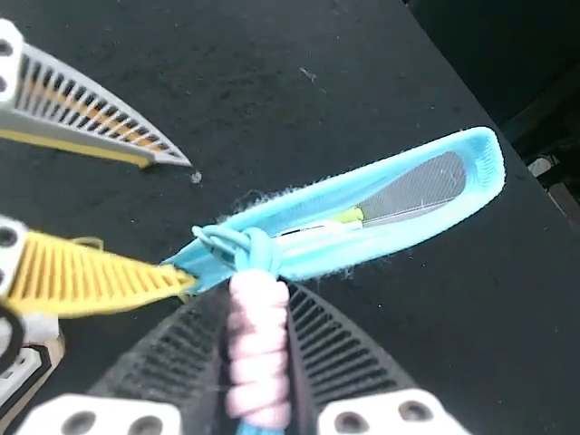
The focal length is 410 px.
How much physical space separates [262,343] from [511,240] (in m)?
0.385

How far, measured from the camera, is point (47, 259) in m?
0.116

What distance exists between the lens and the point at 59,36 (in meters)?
0.361

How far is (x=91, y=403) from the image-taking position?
7.1 cm

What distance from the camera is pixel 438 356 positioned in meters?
0.345

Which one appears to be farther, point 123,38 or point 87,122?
point 123,38

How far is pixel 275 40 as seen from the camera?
0.427m

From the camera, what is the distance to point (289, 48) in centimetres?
42.8

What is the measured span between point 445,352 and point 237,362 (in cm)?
29.7

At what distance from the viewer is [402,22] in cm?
49.2

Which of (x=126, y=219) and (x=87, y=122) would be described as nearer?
(x=87, y=122)

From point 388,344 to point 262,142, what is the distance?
205 mm

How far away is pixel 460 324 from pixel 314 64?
0.946 feet

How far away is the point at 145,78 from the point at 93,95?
251 millimetres

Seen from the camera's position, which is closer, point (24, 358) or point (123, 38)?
point (24, 358)

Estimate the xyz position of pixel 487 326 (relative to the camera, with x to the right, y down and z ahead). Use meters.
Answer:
(0.180, 0.102, 0.368)

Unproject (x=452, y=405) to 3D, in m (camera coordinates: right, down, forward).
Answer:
(0.135, 0.155, 0.331)

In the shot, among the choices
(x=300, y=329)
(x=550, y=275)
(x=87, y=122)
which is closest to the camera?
(x=300, y=329)

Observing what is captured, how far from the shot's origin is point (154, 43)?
0.386 meters

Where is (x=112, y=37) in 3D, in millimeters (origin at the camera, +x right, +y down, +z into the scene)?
(-156, -159, 376)

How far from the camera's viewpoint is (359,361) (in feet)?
0.288

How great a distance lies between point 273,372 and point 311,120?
12.87 inches

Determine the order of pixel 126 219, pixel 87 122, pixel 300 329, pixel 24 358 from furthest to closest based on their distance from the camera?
pixel 126 219, pixel 24 358, pixel 87 122, pixel 300 329
